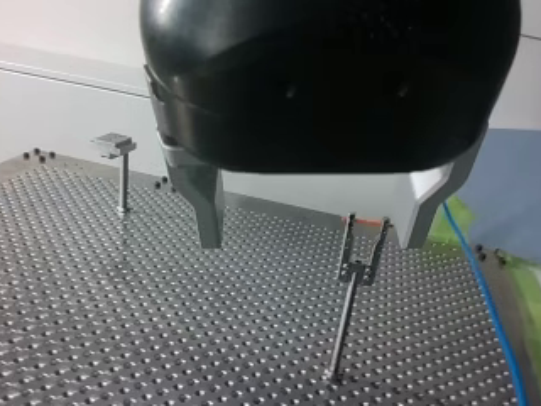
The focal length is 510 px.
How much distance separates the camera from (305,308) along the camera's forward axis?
582 millimetres

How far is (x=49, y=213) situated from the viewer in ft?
2.326

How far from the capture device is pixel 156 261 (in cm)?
63.4

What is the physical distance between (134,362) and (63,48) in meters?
1.381

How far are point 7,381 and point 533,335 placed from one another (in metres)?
0.551

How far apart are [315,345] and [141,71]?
120.3 centimetres

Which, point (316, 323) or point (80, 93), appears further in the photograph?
point (80, 93)

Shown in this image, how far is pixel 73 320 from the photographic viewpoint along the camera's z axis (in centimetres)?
50.9

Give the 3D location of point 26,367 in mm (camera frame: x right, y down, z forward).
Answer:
(-210, 142, 439)

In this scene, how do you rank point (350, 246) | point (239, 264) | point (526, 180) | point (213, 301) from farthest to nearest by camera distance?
point (526, 180), point (239, 264), point (213, 301), point (350, 246)

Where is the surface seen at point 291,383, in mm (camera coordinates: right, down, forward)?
(19, 165, 465)

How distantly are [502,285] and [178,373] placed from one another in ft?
1.547

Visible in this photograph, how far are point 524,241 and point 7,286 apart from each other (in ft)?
2.682

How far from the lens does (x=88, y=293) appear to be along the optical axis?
1.809 ft

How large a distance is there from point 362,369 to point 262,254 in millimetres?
235

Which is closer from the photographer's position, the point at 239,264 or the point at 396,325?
the point at 396,325

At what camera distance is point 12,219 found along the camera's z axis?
68.4cm

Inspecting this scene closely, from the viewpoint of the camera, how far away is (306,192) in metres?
1.321

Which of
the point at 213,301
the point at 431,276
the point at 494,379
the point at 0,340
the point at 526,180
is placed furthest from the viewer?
the point at 526,180

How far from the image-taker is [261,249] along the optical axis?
701 mm

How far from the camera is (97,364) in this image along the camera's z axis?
0.456m

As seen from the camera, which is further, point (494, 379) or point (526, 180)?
point (526, 180)

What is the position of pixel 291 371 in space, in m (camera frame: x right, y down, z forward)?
(0.020, 0.159, 0.480)
